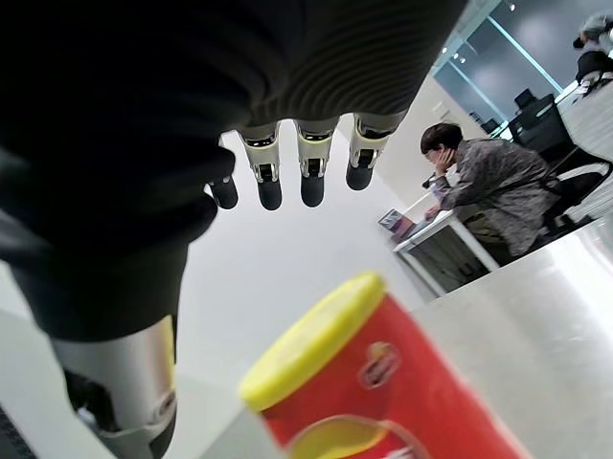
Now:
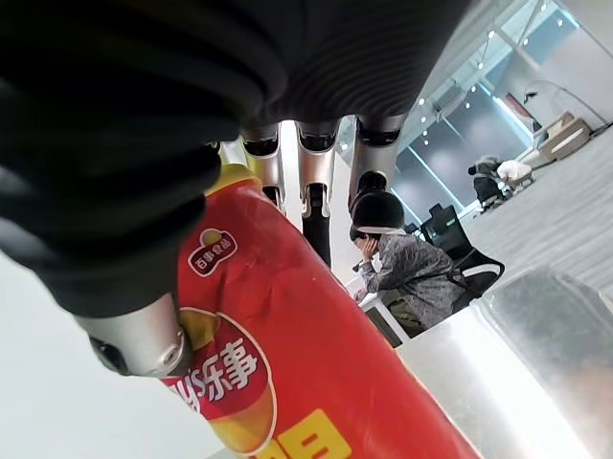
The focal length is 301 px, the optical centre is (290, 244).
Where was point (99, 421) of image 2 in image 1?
[216, 338]
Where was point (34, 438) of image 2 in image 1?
hidden
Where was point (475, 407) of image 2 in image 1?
[584, 342]
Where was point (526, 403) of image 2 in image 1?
out of view
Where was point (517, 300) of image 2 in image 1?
out of view
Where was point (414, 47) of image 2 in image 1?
on the gripper
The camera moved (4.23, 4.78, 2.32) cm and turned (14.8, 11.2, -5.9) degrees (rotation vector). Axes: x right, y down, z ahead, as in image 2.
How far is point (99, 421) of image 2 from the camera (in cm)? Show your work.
In image 1: (216, 338)
Lens distortion: small
Without the rotation = (216, 338) rotated by (-14.8, -11.2, 5.9) degrees = (118, 432)
Parallax in x = 118 - 99 = 19 px
Pixels from centre = 118 - 290 = -172 px
Depth = (focal length · move right - pixels from centre · move ahead) / parallax = (301 · 4.23 - (-172) · 2.32) / 19 = (1273.23 - (-399.04)) / 19 = 1672.27 / 19 = 88.0 cm
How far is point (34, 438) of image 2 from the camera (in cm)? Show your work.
In image 1: hidden, so can't triangulate
Estimated depth ≈ 75.2 cm
